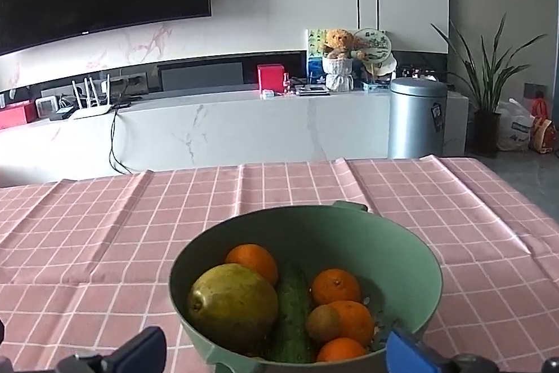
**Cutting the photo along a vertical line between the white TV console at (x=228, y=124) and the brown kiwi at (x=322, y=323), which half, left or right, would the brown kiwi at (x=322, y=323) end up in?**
right

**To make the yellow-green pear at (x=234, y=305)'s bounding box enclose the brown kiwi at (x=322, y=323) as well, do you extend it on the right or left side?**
right

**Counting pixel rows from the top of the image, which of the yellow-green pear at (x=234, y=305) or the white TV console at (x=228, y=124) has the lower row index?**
the white TV console

